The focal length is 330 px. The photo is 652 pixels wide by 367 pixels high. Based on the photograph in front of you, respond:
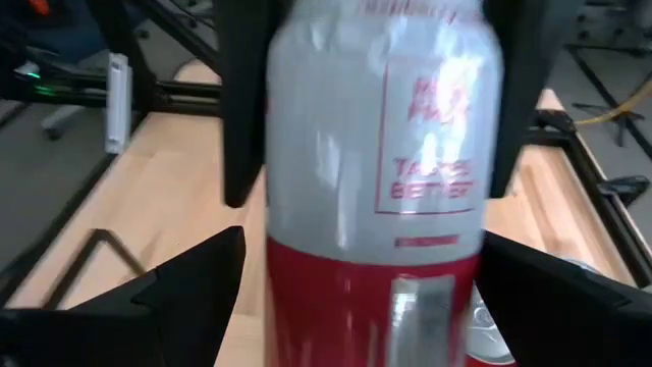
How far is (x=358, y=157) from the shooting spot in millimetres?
73

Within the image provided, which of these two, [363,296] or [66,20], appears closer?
[363,296]

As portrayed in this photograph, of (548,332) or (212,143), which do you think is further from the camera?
(212,143)

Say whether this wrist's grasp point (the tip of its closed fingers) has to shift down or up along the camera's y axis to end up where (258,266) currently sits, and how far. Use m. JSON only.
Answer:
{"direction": "down", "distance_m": 0.083}

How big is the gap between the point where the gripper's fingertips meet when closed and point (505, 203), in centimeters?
44.0

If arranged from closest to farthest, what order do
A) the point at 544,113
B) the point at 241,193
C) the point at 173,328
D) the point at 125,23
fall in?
the point at 173,328 < the point at 241,193 < the point at 125,23 < the point at 544,113

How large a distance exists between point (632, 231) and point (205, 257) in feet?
1.843

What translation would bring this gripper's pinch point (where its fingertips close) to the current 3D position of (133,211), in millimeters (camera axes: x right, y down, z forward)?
(-280, 20, 334)

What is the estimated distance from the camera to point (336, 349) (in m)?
0.081

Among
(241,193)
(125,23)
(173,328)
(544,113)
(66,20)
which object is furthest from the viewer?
(66,20)

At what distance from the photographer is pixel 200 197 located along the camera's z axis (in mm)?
465

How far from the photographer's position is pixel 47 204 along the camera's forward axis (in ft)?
1.476

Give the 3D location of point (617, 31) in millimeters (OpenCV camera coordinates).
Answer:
(2290, -1221, 2616)

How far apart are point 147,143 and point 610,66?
125.49 inches

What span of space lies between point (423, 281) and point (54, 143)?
7.223 ft

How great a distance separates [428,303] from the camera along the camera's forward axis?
79 millimetres

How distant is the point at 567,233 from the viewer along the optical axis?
44.5 centimetres

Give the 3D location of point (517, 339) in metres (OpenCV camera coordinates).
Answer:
(0.047, 0.040, 0.082)

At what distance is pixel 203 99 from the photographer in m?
0.594

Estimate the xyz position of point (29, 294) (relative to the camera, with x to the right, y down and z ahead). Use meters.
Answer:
(-0.341, 0.124, 0.365)

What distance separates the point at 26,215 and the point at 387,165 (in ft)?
1.847

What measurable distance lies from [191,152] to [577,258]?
570 millimetres

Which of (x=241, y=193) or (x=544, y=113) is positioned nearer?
(x=241, y=193)

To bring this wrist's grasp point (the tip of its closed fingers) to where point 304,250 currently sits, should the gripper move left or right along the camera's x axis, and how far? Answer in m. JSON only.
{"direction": "left", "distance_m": 0.017}

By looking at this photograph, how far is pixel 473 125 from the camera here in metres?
0.076

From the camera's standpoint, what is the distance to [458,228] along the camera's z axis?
0.078 m

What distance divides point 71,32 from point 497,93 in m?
1.839
